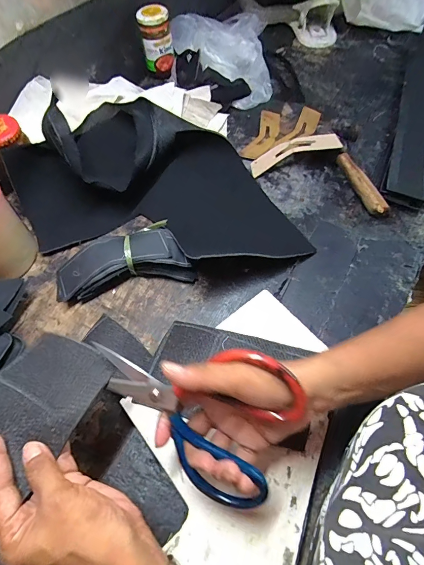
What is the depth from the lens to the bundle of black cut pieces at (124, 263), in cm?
46.1
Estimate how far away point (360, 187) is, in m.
0.51
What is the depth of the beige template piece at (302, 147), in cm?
55.5
